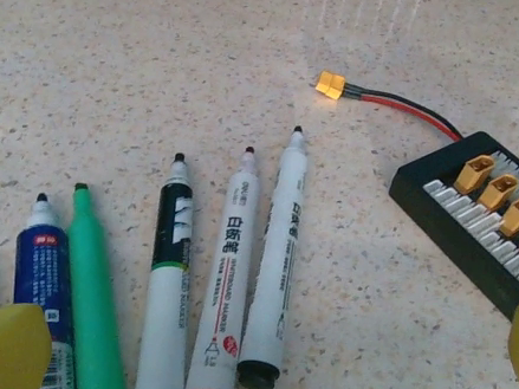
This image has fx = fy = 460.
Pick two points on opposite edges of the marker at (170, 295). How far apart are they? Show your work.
Real size: about 1.6 cm
Edges: (147, 293), (189, 298)
Apparent size = sqrt((189 - 147)^2 + (298 - 293)^2) = 42 px
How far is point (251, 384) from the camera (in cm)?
16.2
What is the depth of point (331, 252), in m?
0.212
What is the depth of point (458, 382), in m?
0.176
